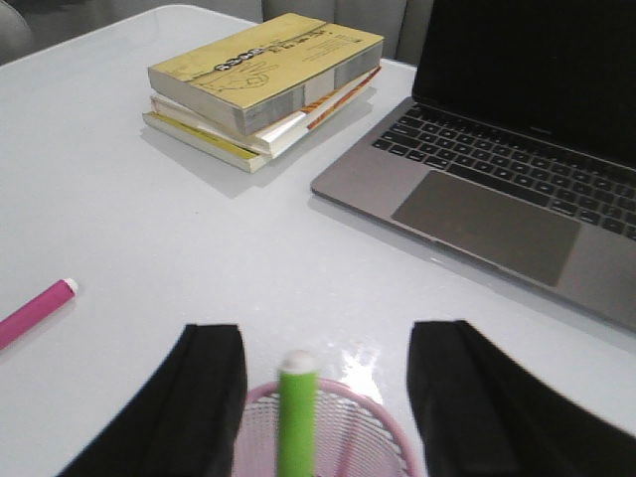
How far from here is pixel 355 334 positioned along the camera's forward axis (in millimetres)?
341

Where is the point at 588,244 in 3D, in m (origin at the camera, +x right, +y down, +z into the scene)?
(0.219, 0.014, 0.395)

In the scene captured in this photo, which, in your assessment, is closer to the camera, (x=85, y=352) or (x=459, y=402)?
(x=459, y=402)

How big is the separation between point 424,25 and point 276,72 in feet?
1.68

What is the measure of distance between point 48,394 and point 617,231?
1.441 ft

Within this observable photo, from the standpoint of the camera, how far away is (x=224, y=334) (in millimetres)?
107

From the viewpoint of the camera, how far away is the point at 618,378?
321mm

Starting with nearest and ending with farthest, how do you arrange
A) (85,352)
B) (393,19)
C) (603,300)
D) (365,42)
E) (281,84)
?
(85,352)
(603,300)
(281,84)
(365,42)
(393,19)

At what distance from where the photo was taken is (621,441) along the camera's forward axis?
6.9 cm

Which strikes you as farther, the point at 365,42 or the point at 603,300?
the point at 365,42

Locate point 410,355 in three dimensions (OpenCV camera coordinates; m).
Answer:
(0.021, 0.028, 0.108)

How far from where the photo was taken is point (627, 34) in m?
0.44

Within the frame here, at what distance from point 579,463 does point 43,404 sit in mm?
318

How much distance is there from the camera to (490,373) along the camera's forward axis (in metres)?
0.09

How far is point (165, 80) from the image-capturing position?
0.49 m

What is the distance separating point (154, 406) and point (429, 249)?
34.0 centimetres

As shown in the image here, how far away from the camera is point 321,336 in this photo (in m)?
0.34

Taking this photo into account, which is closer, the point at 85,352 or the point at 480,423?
the point at 480,423

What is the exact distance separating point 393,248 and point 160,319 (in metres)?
0.19

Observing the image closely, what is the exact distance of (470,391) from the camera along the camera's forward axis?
8.8 centimetres

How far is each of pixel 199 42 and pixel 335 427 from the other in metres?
0.62

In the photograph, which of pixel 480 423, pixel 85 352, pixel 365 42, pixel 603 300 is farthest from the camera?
pixel 365 42

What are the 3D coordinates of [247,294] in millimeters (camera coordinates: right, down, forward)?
(-50, 50, 365)
